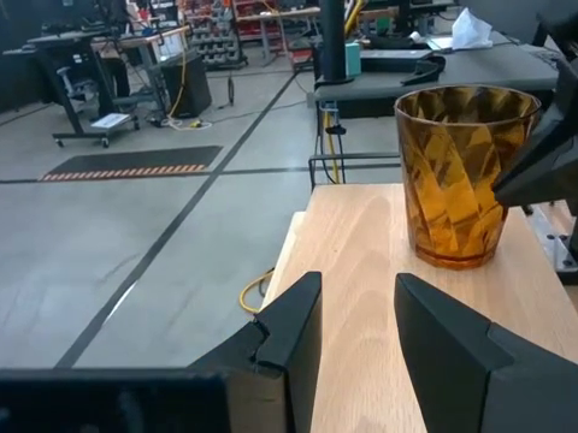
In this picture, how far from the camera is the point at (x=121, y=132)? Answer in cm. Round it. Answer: 405 cm
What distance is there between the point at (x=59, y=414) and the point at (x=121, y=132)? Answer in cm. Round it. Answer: 441 cm
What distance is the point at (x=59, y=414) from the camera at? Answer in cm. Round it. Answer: 4 cm
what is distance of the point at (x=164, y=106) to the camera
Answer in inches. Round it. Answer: 157 in
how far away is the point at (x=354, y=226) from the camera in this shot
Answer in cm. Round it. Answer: 34 cm
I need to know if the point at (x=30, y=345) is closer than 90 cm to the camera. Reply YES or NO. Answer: NO
